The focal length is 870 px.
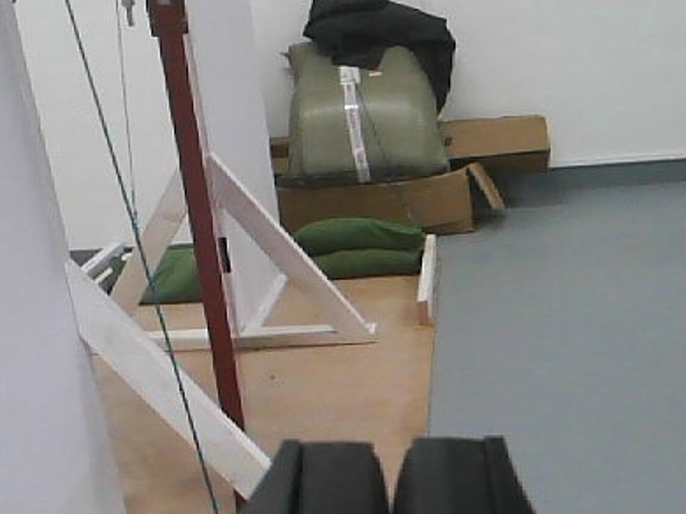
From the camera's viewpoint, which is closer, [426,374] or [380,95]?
[426,374]

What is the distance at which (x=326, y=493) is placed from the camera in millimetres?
109

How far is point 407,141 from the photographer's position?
329.5 centimetres

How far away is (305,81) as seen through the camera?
3468mm

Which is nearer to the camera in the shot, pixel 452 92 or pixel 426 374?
pixel 426 374

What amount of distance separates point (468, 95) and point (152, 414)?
7.239 ft

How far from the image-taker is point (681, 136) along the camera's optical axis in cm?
371.4

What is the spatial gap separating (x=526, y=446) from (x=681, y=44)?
236.6 centimetres

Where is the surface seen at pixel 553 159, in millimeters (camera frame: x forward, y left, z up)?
(3829, -937, 436)

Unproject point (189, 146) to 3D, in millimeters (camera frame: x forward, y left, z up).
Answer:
(1197, 208, 149)

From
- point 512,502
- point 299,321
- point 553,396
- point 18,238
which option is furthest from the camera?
point 299,321

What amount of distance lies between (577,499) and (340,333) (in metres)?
0.958

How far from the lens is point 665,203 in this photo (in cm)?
348.3

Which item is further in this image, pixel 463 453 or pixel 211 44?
pixel 211 44

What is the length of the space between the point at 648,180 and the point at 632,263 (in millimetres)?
1056

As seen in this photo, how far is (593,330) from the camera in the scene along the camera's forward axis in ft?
7.885

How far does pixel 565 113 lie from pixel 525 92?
0.658ft

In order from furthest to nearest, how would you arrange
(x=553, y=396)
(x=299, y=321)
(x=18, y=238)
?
(x=299, y=321), (x=553, y=396), (x=18, y=238)

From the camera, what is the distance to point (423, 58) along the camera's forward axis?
3.529 m

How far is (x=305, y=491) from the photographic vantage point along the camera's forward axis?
0.110 m

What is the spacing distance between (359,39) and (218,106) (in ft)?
3.987

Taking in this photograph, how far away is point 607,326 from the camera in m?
2.418

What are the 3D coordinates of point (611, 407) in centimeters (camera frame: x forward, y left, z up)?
(197.8, -62.3, -34.9)
